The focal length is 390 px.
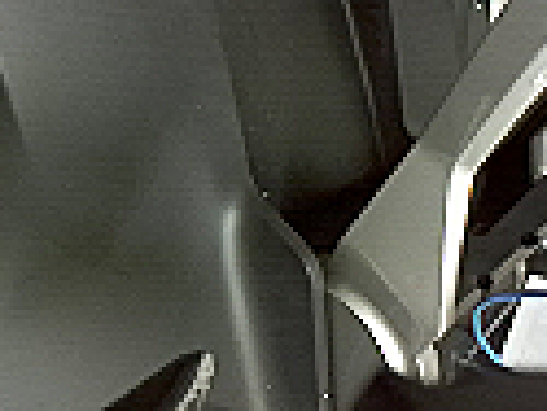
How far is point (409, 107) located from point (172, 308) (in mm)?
286

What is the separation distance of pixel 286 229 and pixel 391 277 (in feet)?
0.22

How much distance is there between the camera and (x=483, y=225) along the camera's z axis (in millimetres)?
209

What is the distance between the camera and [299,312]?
0.24m

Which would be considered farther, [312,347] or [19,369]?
[312,347]

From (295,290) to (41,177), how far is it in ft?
0.50

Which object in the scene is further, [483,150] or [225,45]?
[225,45]

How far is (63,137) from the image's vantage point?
183 millimetres

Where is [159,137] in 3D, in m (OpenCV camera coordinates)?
(-0.064, -0.038, 0.218)

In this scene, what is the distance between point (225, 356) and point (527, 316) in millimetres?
1132

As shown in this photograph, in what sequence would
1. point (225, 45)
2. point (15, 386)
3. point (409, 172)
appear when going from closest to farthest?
point (15, 386) < point (409, 172) < point (225, 45)

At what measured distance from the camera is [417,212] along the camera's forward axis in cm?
21.5

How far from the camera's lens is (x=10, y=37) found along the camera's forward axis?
0.17 m

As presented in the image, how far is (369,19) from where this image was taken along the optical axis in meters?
0.37

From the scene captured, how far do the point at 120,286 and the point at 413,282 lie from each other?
0.16 metres

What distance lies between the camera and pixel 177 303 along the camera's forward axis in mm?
226

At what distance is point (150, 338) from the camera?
0.22 metres

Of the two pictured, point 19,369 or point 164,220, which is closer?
point 19,369

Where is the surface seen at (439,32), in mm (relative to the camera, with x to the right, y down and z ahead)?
(168, -175, 409)

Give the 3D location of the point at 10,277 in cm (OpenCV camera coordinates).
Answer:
(-11.9, 3.3, 17.0)

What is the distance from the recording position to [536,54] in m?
0.17

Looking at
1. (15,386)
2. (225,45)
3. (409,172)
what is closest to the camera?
(15,386)
